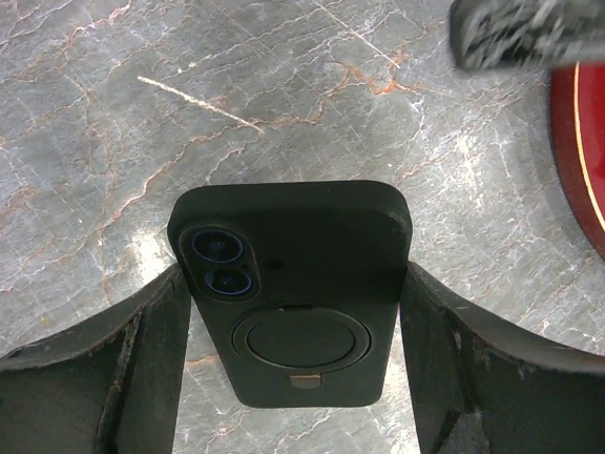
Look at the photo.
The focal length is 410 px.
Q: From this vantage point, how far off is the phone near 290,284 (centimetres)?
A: The phone near 290,284 sits 13.8 cm from the camera.
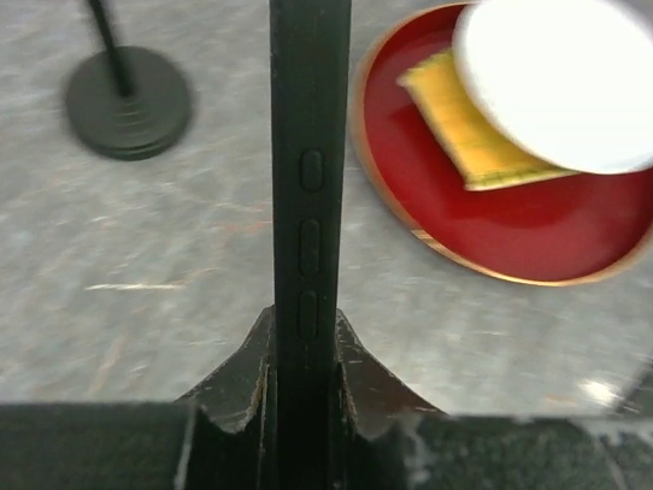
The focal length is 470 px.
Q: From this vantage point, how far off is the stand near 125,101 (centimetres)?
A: The stand near 125,101 sits 39.2 cm from the camera.
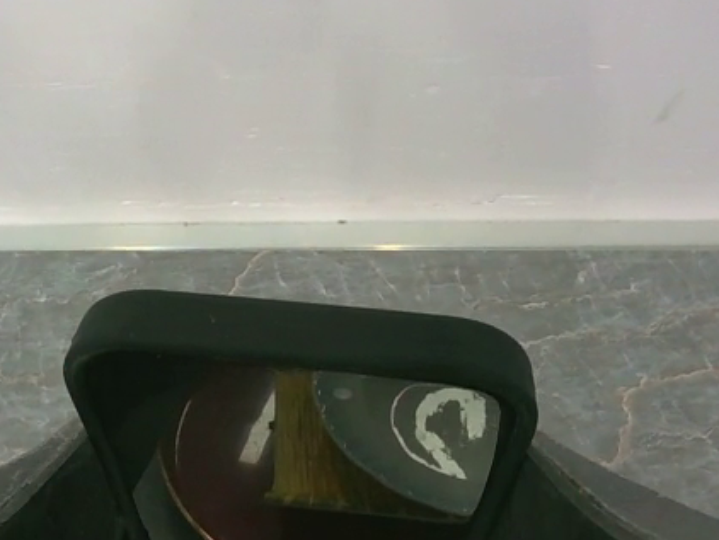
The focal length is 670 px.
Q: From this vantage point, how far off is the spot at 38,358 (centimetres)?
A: The spot at 38,358 sits 38.0 cm from the camera.
